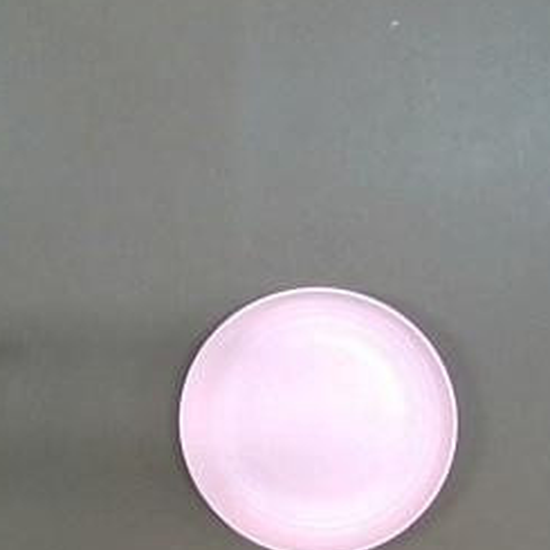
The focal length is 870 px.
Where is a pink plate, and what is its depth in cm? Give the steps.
Pixel: (317, 420)
Opposite edges: (178, 423), (456, 423)
Size in the image = 456 - 178 = 278 px
Real size: about 19.9 cm
Depth = focal length * real size / size in the image = 870 * 19.9 / 278 = 62.3 cm
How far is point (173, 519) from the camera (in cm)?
65.6
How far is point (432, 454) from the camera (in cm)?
63.0
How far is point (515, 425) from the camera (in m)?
0.643
